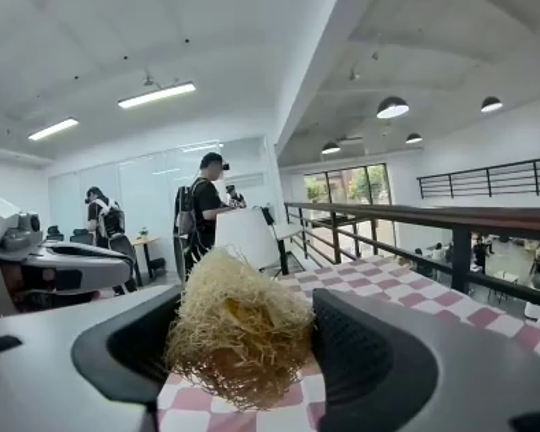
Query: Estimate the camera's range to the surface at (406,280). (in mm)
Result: 711
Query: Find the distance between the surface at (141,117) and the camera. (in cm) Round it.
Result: 351
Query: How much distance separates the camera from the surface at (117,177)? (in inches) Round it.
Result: 141
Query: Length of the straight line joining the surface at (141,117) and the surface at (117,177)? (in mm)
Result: 1365
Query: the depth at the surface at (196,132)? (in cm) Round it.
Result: 369
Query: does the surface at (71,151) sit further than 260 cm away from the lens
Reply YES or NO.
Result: YES
